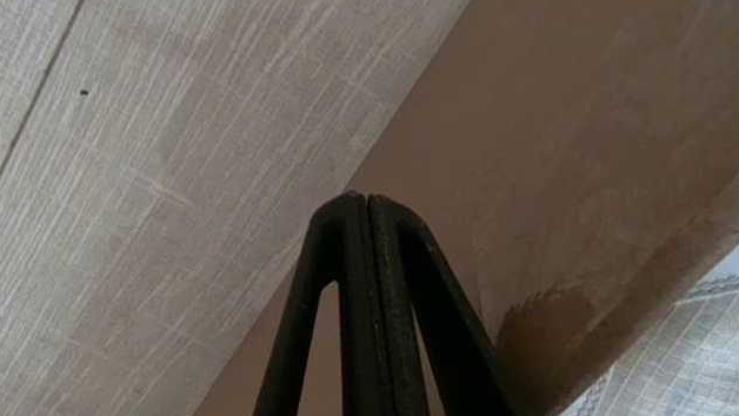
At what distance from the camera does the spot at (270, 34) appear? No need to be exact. 22 centimetres
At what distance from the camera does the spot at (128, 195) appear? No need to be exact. 25 centimetres
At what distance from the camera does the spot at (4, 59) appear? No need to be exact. 23 centimetres
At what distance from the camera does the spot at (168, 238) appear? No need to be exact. 26 centimetres
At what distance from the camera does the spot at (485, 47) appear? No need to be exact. 20 centimetres
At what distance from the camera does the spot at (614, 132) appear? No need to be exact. 13 centimetres
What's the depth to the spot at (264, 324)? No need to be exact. 27 centimetres
